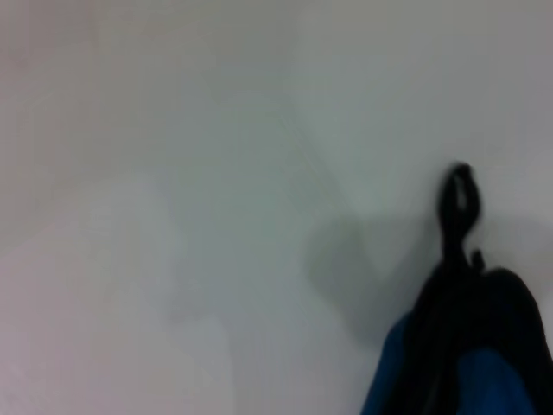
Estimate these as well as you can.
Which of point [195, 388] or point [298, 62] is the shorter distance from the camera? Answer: Point [195, 388]
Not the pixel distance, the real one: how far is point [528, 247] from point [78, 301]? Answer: About 18.1 centimeters
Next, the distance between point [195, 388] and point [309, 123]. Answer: About 10.9 centimeters
